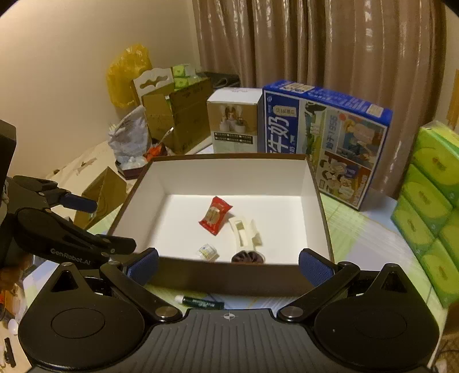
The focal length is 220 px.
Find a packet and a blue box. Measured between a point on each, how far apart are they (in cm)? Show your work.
Packet: pixel (219, 207), depth ≈ 43.7 cm
Blue box: pixel (340, 131), depth ≈ 36.1 cm
Difference across the image ≈ 27.9 cm
Depth difference = 43.7 − 36.1 = 7.6 cm
Total distance = √(difference across the image² + depth difference²) = √(27.9² + 7.6²) = 28.9 cm
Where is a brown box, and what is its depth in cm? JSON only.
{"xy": [185, 114], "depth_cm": 118.2}
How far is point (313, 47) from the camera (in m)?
0.961
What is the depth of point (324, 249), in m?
0.276
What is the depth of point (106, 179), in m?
0.781
